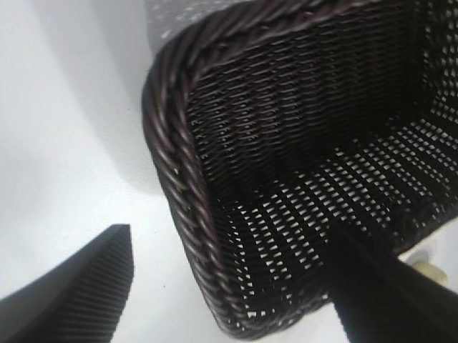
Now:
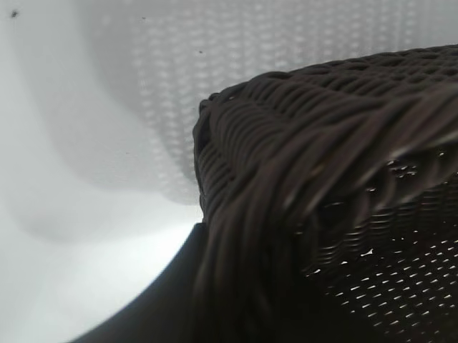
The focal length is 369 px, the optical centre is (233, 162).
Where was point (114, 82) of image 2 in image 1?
[141, 45]
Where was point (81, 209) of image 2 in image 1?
[73, 154]
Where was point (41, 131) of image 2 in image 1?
[63, 71]
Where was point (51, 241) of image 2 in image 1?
[35, 180]
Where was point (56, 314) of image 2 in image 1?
[14, 257]
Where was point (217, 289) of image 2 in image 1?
on the gripper
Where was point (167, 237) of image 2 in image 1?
[142, 203]
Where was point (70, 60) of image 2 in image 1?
[110, 14]
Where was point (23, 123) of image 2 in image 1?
[49, 59]
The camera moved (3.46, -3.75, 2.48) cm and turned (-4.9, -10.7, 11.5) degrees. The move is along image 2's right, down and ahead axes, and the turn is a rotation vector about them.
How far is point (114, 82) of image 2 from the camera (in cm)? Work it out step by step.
Match in image 1: (141, 45)
Lens distortion: small
Without the rotation = (141, 45) rotated by (4.9, 10.7, -11.5) degrees = (185, 28)
Shift in x = 185 - 114 = 71 px
Pixels from centre = 185 - 233 = -48 px
Depth = (focal length * move right - pixels from centre * move ahead) / shift = (369 * 3.46 - (-48) * 2.48) / 71 = (1276.74 - (-119.04)) / 71 = 1395.78 / 71 = 19.7 cm
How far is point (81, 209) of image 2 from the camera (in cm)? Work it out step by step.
Match in image 1: (73, 154)
Lens distortion: small
Without the rotation = (73, 154) rotated by (4.9, 10.7, -11.5) degrees = (147, 147)
Shift in x = 147 - 81 = 66 px
Pixels from centre = 147 - 233 = -86 px
Depth = (focal length * move right - pixels from centre * move ahead) / shift = (369 * 3.46 - (-86) * 2.48) / 66 = (1276.74 - (-213.28)) / 66 = 1490.02 / 66 = 22.6 cm
